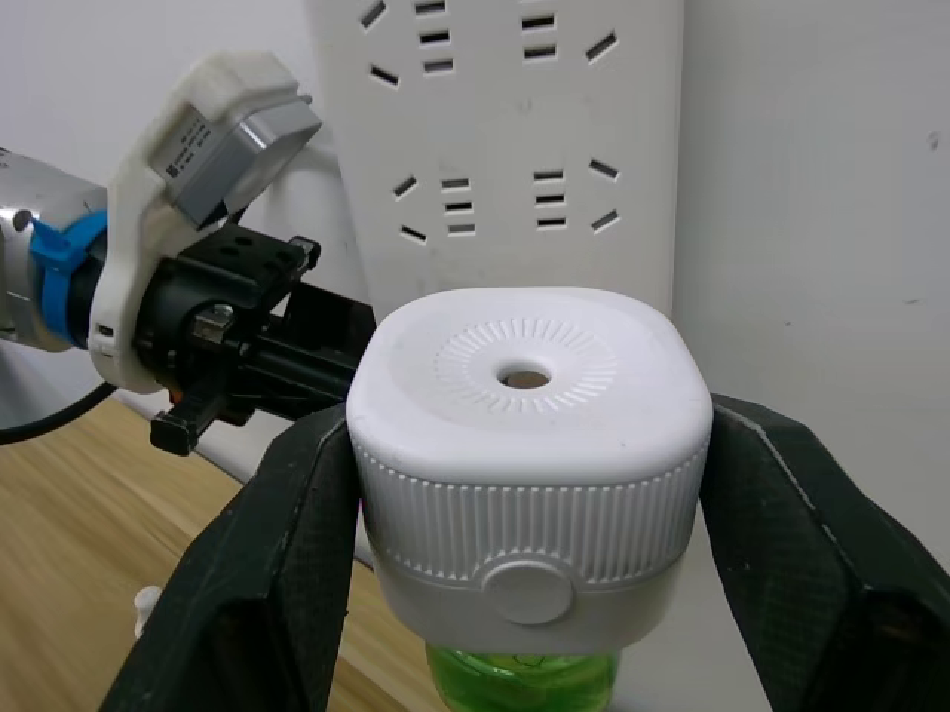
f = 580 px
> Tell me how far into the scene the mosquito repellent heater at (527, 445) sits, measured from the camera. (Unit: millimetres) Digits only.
77
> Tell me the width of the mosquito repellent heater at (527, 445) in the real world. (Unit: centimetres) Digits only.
5.0
